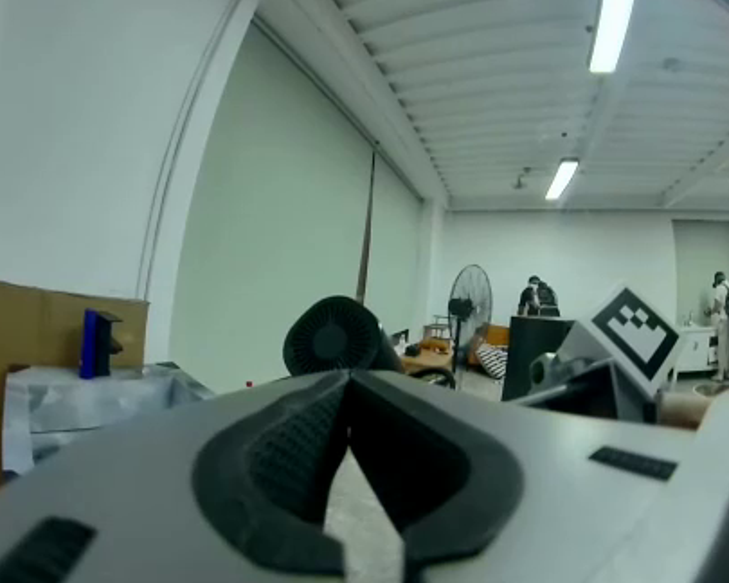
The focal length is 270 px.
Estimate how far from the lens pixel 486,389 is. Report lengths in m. Close to 3.196 m.
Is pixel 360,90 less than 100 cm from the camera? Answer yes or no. No
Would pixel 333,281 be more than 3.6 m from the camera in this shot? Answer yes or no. No
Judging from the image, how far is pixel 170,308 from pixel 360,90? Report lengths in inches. Around 76.9 in.
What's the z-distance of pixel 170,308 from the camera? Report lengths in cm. The camera is 78.6 cm from pixel 170,308.
